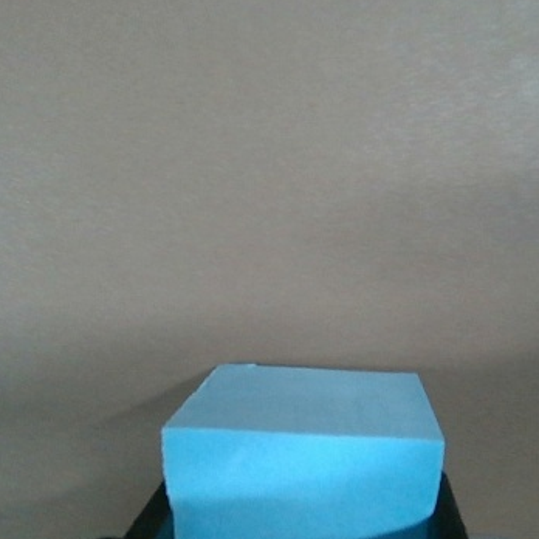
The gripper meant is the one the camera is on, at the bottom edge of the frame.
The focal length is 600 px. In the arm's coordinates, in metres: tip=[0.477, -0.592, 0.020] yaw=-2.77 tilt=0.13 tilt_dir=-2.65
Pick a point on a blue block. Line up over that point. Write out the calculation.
Blue block: at (305, 463)
Spot straight below the gripper: (307, 523)
Offset right in the image ≈ -0.002 m
Offset up in the image ≈ 0.029 m
Image right, in the arm's axes = (cos(yaw), sin(yaw)) = (cos(-2.77), sin(-2.77)) = (-0.932, -0.363)
Image up, in the arm's axes = (-sin(yaw), cos(yaw)) = (0.363, -0.932)
Move = offset right · image right + offset up · image up = -0.002 · (-0.932, -0.363) + 0.029 · (0.363, -0.932) = (0.012, -0.026) m
Target = tip + move = (0.477, -0.592) + (0.012, -0.026) = (0.489, -0.618) m
Distance to move = √(0.012² + (-0.026)²) = 0.029 m
Lined up before the move (within 0.02 m)? 0.029 ≥ 0.02, so no
